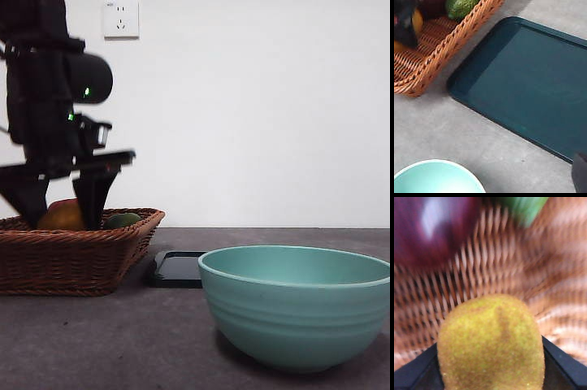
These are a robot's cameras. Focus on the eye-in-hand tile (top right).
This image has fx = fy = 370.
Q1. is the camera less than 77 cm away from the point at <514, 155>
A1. yes

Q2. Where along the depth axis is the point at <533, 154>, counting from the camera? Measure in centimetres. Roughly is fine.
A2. 44 cm

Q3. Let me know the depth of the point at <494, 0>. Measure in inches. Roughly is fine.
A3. 20 in

